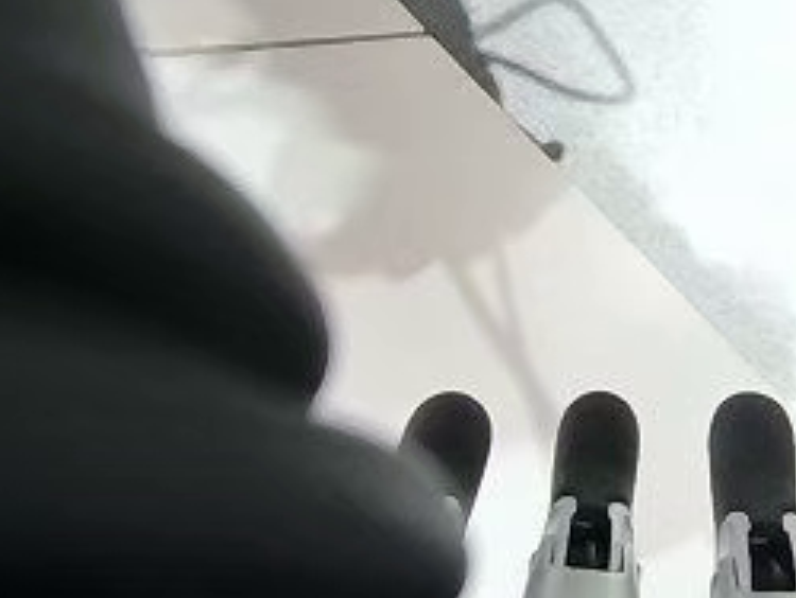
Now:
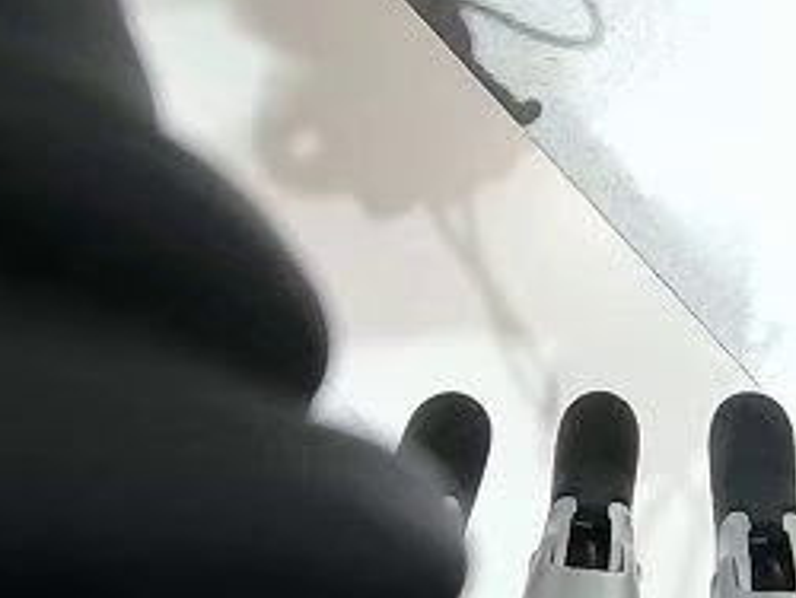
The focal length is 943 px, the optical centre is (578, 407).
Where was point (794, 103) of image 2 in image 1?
out of view
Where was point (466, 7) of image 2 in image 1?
[510, 61]
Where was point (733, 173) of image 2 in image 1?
[783, 217]
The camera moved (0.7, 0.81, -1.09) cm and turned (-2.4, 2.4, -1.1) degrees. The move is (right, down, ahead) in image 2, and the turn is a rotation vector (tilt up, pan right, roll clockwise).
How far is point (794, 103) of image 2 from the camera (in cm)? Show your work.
In image 1: out of view, so can't triangulate
Estimated depth ≈ 61.3 cm
